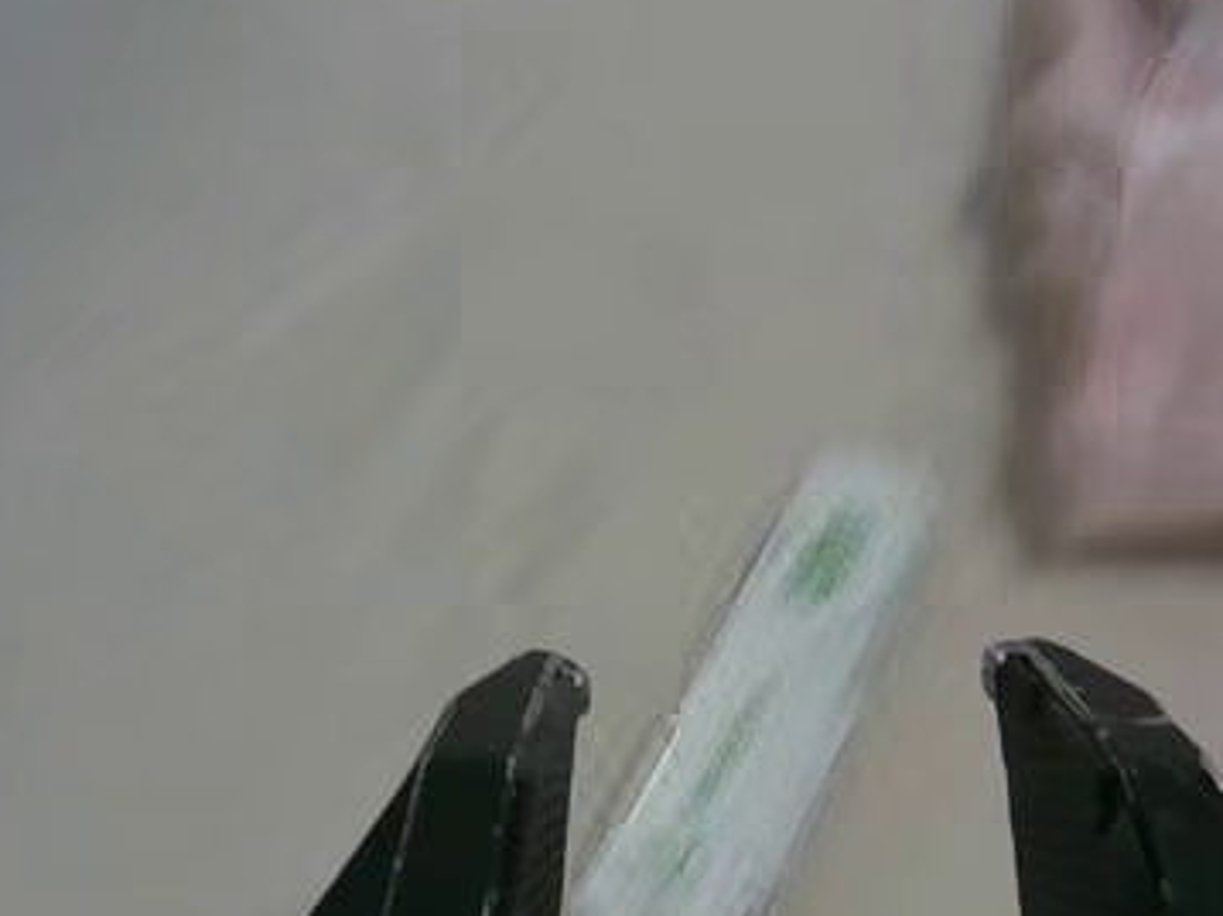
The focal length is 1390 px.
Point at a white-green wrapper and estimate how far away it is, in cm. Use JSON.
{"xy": [749, 722], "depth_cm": 31.8}
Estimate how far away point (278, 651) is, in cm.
37.7
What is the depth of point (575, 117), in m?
0.474
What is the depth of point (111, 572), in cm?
40.1
